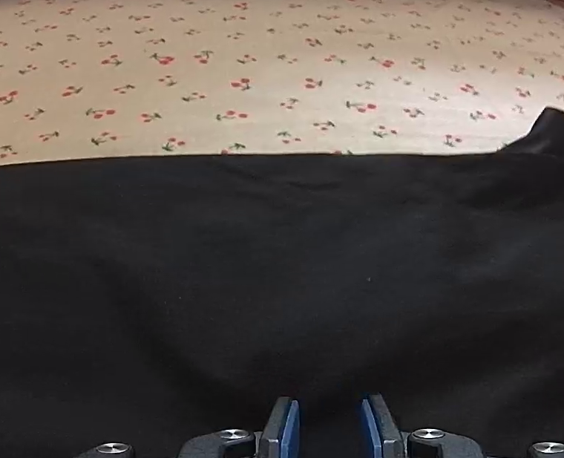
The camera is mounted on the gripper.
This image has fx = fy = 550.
From the viewpoint of this photo, the spot at pixel [433, 30] is 43.3 cm away.
From the viewpoint of this photo, the spot at pixel [359, 161] is 26.1 cm away.
From the viewpoint of this photo, the spot at pixel [202, 405] is 15.1 cm away.
From the viewpoint of this photo, the spot at pixel [539, 315] is 19.0 cm away.
From the viewpoint of this photo, the spot at pixel [426, 272] is 20.5 cm away.
From the viewpoint of this photo, the spot at pixel [66, 36] is 38.5 cm away.
The camera's distance to the spot at pixel [175, 9] comes out to 43.1 cm.
The distance from the spot at pixel [359, 161] to the spot at pixel [66, 36] is 26.5 cm.
